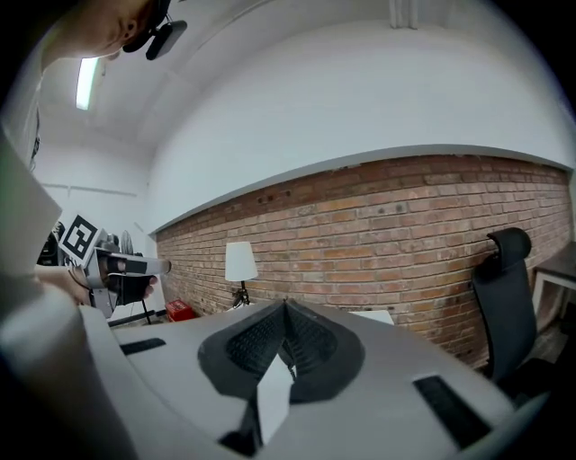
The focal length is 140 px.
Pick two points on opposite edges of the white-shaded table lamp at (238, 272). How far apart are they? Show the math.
Actual size ≈ 14.4 cm
Opposite edges: (225, 276), (256, 269)
Apparent size = sqrt((256 - 225)^2 + (276 - 269)^2) = 32 px
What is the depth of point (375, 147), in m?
0.419
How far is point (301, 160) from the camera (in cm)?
54.9
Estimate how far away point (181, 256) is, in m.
1.287
